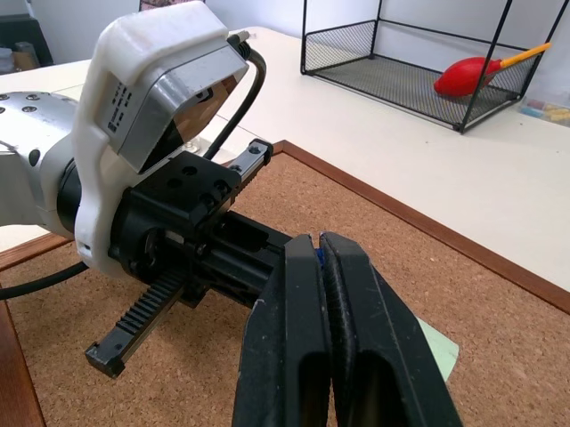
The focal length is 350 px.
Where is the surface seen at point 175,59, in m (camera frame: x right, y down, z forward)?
(-0.029, -0.043, 0.097)

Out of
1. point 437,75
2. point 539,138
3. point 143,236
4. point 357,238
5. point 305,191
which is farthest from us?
point 437,75

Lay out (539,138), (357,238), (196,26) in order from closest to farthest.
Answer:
(196,26) < (357,238) < (539,138)

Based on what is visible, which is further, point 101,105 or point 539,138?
point 539,138

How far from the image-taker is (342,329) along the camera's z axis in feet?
0.21

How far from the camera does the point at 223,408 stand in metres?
0.17

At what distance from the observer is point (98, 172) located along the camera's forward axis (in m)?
0.12

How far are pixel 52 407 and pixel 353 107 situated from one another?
46.3 cm

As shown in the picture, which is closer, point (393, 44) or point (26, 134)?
point (26, 134)

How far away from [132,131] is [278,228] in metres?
0.18

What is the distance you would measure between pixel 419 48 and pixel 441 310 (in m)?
0.55

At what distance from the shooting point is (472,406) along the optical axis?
0.560ft

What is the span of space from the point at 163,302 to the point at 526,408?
18.2 cm

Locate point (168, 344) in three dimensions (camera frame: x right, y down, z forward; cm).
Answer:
(-6.2, 7.3, 19.3)

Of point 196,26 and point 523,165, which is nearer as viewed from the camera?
point 196,26

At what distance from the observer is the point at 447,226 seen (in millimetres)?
296

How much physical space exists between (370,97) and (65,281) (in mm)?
460

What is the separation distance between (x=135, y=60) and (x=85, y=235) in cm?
7.4

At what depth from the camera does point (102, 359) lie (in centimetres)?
11.5

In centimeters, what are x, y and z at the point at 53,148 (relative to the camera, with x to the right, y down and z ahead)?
(-9.4, -2.7, 14.3)

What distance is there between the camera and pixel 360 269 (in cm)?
7.5

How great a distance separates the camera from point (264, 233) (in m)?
0.15

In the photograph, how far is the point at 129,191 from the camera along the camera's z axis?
13.3 cm
